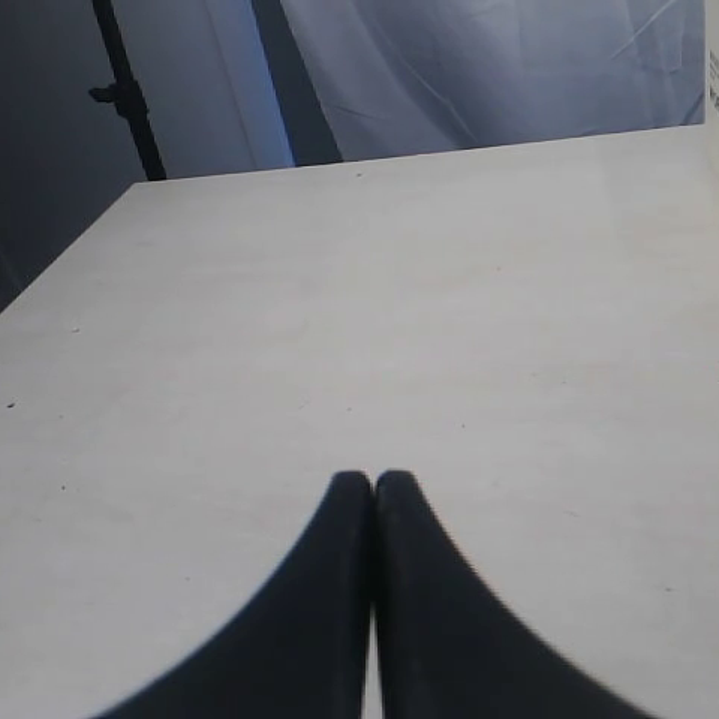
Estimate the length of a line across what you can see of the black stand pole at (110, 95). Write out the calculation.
Actual size: about 4.7 cm
Opposite edges: (95, 101), (138, 86)
Apparent size = sqrt((138 - 95)^2 + (101 - 86)^2) = 46 px
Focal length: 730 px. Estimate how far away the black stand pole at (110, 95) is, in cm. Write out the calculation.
Distance from the camera = focal length * actual size / apparent size = 730 * 4.7 / 46 = 74.6 cm
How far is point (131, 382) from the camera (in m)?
0.463
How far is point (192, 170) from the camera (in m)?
1.224
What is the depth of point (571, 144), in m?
0.639
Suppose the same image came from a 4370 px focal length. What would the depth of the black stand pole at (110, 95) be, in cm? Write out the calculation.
Distance from the camera = focal length * actual size / apparent size = 4370 * 4.7 / 46 = 446.5 cm
